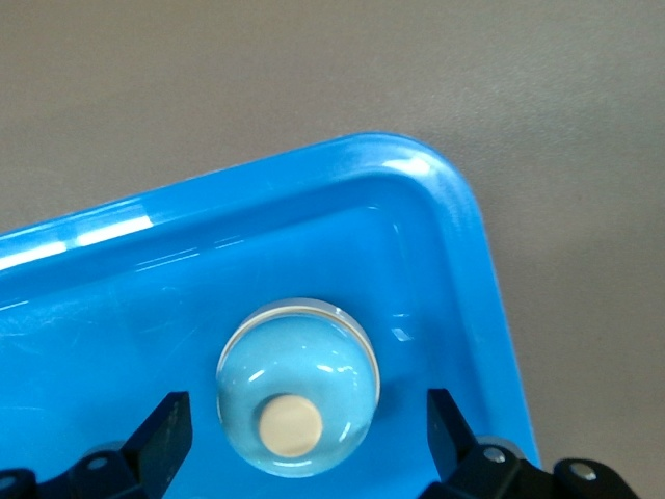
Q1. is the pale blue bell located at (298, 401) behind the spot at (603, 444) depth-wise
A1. No.

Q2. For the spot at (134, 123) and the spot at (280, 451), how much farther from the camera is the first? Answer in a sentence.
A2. Along the optical axis, the spot at (134, 123) is offset behind the spot at (280, 451) by 0.033 m.

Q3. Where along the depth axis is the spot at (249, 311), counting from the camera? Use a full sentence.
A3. The distance between the camera and the spot at (249, 311) comes out to 0.164 m.

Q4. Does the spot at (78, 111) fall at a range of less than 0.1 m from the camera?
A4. No.

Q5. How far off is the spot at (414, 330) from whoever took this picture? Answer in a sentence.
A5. Judging by eye, the spot at (414, 330) is 0.165 m from the camera.

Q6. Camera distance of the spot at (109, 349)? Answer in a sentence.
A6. Along the camera's viewing axis, the spot at (109, 349) is 0.164 m out.

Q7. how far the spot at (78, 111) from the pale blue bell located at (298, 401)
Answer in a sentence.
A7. Measured point to point, the spot at (78, 111) and the pale blue bell located at (298, 401) are 0.140 m apart.

